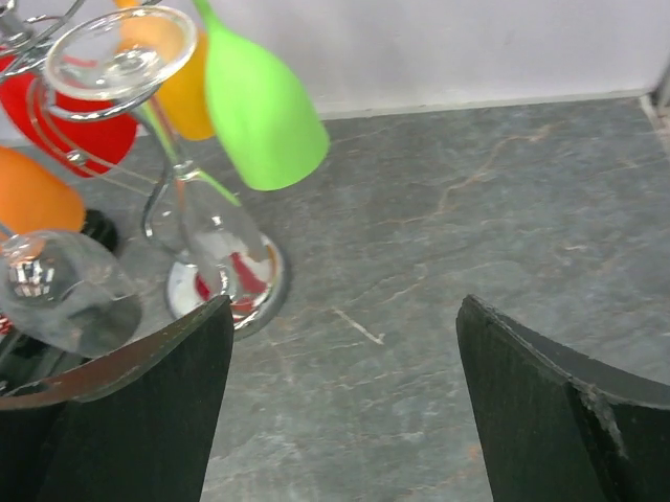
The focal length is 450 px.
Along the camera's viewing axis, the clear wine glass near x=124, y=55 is 21.1 cm out.
